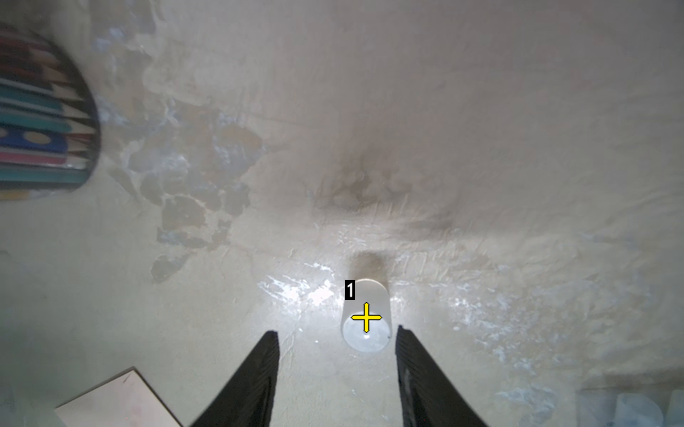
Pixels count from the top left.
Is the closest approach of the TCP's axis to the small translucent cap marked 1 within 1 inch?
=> yes
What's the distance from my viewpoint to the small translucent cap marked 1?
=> 4 inches
